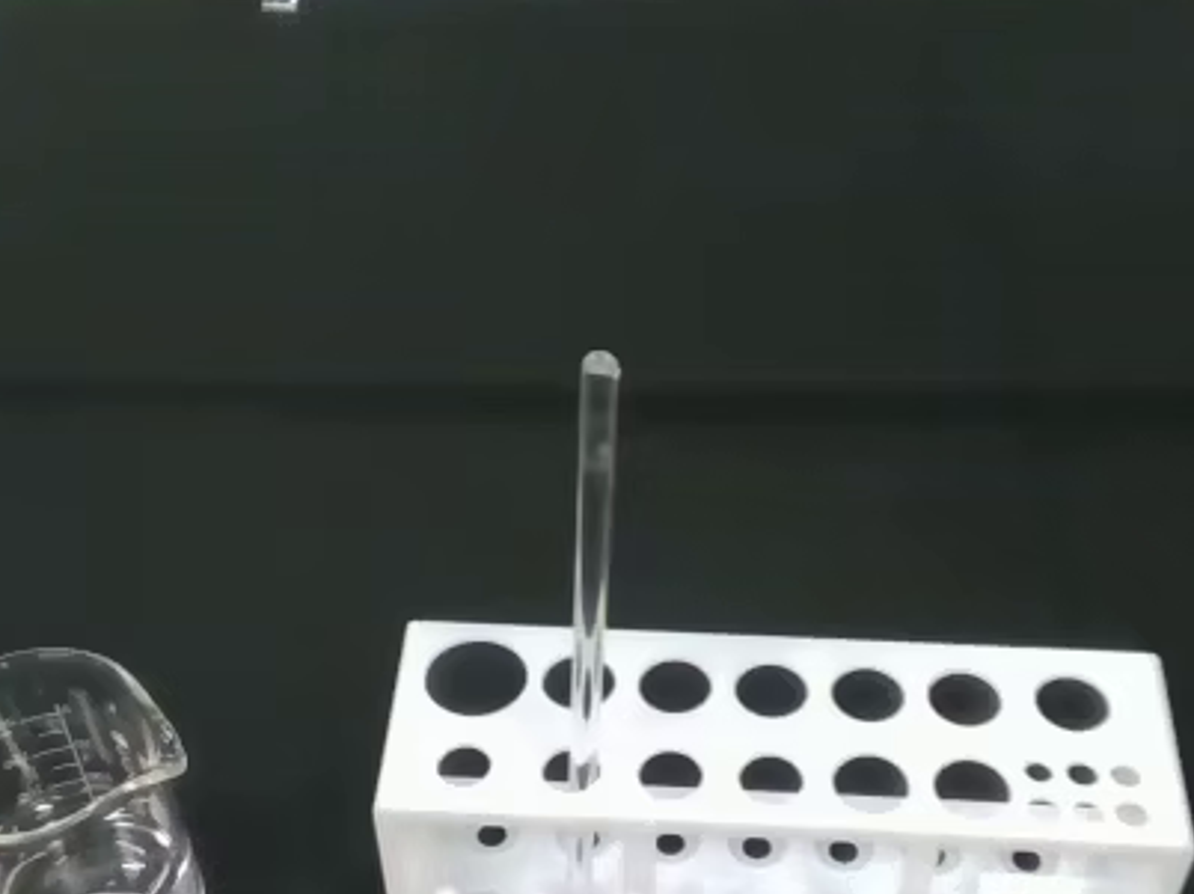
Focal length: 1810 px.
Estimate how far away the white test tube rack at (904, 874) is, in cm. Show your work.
Actual size ≈ 22.6 cm
Edge pixels: (379, 839), (1183, 880)
Apparent size = √((1183 - 379)² + (880 - 839)²) = 805 px
Depth = focal length · actual size / apparent size = 1810 · 22.6 / 805 = 50.8 cm
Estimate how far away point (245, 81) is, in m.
0.907
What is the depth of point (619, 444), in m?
0.735
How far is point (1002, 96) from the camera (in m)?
0.911
